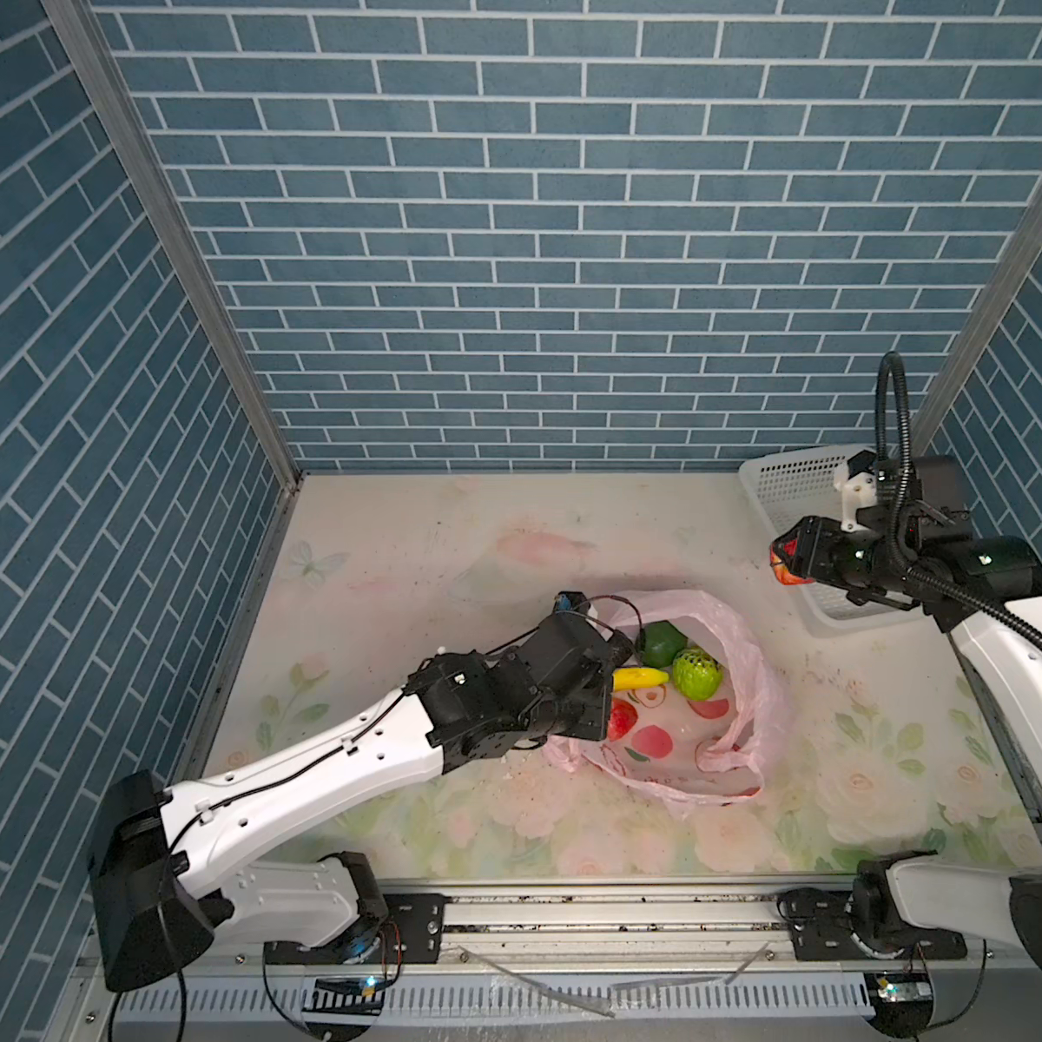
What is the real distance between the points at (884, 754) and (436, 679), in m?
0.698
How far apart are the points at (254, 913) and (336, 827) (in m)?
0.330
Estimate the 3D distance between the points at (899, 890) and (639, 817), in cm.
31.1
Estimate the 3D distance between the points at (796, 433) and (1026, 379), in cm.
36.2
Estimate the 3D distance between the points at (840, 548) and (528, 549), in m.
0.587
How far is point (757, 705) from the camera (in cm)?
74.2
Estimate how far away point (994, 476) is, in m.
1.004
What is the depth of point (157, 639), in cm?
87.0
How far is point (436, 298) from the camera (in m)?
0.998
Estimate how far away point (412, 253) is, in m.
0.941
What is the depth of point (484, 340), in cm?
105.2
